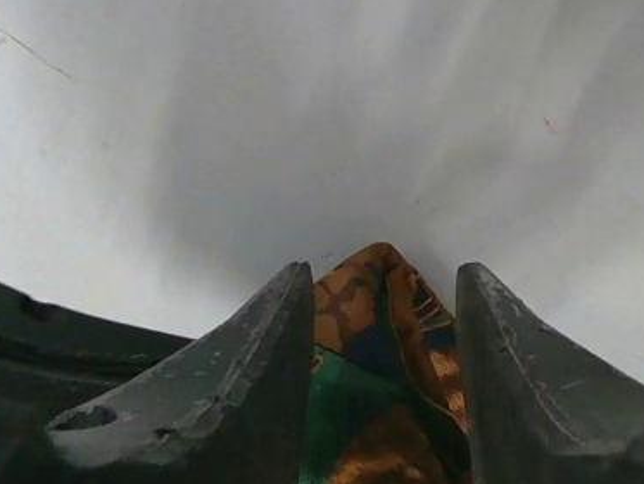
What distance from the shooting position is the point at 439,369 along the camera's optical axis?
0.553ft

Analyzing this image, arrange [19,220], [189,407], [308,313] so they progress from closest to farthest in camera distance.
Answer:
1. [189,407]
2. [308,313]
3. [19,220]

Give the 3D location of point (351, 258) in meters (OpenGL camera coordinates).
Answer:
(0.007, -0.004, -0.181)

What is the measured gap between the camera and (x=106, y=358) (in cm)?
15.4

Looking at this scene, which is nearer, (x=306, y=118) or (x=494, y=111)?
(x=494, y=111)

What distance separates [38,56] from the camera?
0.22m

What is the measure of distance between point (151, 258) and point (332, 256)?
0.190 feet

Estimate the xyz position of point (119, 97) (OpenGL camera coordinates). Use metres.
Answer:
(-0.056, 0.040, -0.209)

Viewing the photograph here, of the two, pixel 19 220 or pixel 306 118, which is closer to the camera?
pixel 306 118

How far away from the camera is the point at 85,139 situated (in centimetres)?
21.8

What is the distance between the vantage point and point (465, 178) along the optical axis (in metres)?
0.17

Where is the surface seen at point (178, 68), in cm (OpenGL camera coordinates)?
(-3.8, 4.6, -19.8)

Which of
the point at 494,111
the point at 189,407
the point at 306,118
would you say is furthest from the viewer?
the point at 306,118

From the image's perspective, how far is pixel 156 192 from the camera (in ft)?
0.70

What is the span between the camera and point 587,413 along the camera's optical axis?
0.07 m

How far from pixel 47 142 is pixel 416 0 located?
12.1 cm

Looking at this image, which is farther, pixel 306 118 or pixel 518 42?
pixel 306 118

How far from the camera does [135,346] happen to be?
162 mm

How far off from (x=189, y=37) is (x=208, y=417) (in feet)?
0.46

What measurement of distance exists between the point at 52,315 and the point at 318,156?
7.2cm

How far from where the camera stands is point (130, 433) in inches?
2.83

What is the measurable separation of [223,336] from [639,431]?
58 mm
